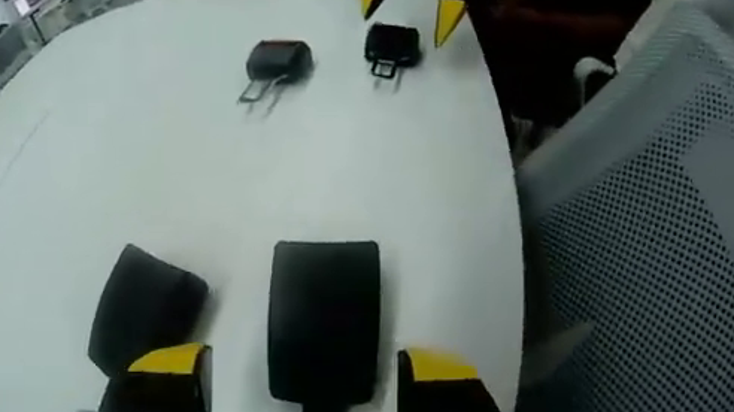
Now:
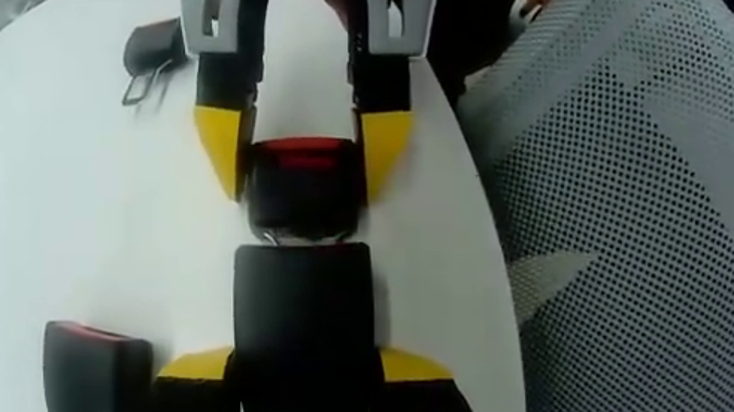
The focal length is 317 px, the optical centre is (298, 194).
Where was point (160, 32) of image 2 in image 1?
[281, 50]
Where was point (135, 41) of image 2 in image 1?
[258, 51]
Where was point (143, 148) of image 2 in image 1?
[248, 140]
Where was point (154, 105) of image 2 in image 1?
[265, 109]
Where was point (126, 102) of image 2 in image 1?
[241, 99]
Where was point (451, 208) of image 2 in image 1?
[489, 248]
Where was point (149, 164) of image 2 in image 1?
[250, 154]
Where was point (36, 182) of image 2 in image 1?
[146, 143]
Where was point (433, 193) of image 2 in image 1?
[477, 232]
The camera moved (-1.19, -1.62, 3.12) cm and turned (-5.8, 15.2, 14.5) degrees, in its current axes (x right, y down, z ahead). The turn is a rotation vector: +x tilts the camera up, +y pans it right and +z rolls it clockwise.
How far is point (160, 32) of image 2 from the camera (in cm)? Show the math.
Match in image 1: (281, 50)
Lens distortion: too large to triangulate
Estimated depth ≈ 19.9 cm
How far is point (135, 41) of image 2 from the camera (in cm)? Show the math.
Match in image 1: (258, 51)
Lens distortion: too large to triangulate
Estimated depth ≈ 19.9 cm
